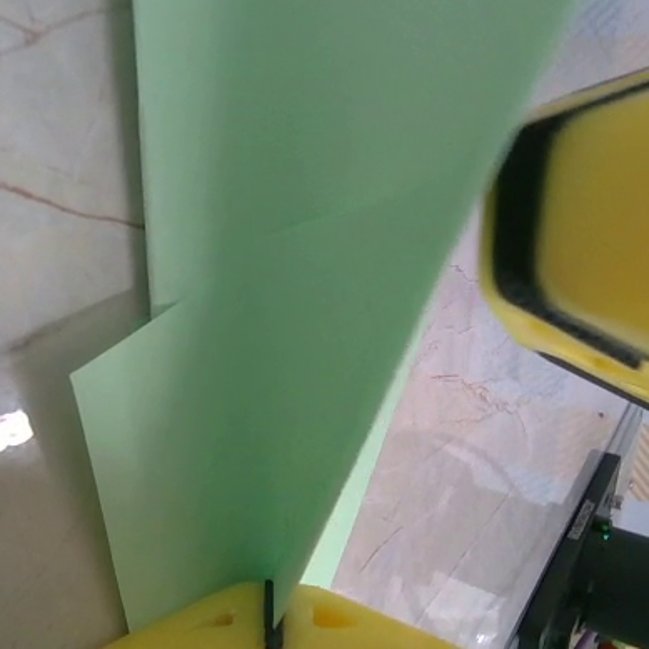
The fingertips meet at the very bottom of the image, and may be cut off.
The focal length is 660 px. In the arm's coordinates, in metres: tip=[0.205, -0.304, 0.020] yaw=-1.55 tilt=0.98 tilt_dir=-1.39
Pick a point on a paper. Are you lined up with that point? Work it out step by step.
Paper: at (329, 114)
Spot straight below the gripper: (239, 606)
Offset right in the picture ~ 0.000 m
Offset up in the picture ~ 0.067 m
Picture right, in the arm's axes = (cos(yaw), sin(yaw)) = (cos(-1.55), sin(-1.55)) = (0.021, -1.000)
Picture up, in the arm's axes = (-sin(yaw), cos(yaw)) = (1.000, 0.021)
Move = offset right * picture right + offset up * picture up = 0.000 * (0.021, -1.000) + 0.067 * (1.000, 0.021) = (0.067, 0.001) m
New position = tip + move = (0.205, -0.304) + (0.067, 0.001) = (0.272, -0.303) m
Length of the move = sqrt(0.067**2 + 0.001**2) = 0.067 m
Lined up (within 0.02 m)? 0.067 >= 0.02, so no
